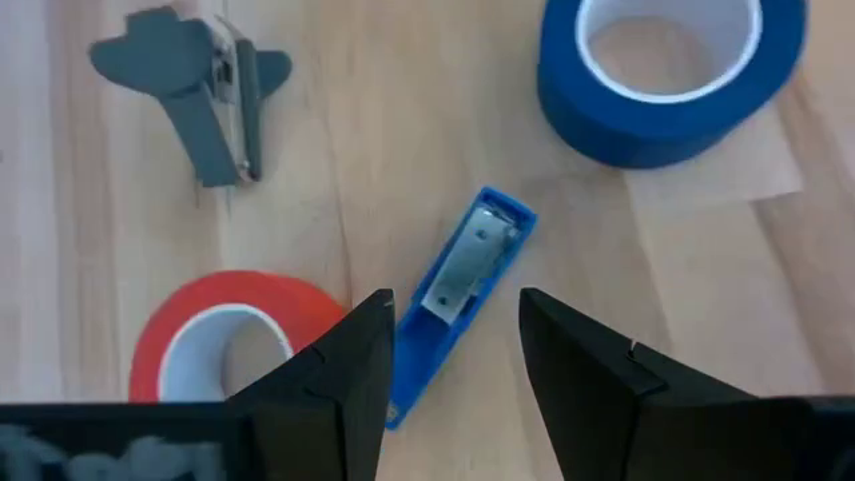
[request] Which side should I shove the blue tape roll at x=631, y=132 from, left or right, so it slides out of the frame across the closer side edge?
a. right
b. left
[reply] b.
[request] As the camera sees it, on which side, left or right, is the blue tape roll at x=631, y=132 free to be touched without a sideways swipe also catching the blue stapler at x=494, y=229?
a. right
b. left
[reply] a.
